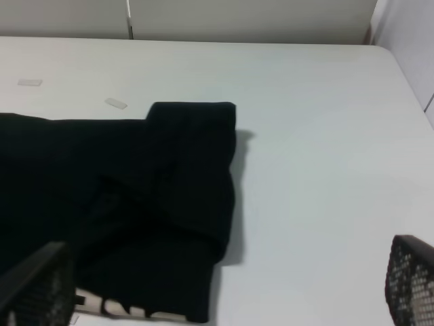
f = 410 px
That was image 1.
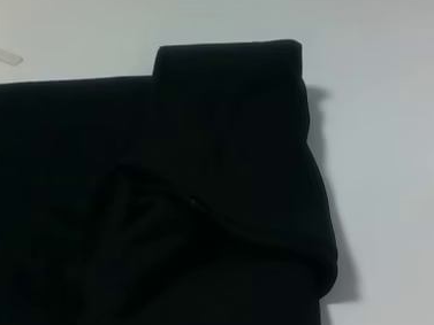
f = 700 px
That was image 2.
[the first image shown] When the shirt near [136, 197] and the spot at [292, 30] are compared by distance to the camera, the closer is the shirt near [136, 197].
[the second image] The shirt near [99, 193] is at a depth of four hundred forty-five millimetres.
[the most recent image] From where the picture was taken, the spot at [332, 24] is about six hundred twenty-seven millimetres away.
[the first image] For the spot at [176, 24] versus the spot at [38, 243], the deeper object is the spot at [176, 24].
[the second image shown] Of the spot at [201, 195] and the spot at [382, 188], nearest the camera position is the spot at [201, 195].
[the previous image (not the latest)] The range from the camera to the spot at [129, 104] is five hundred seventy-one millimetres.
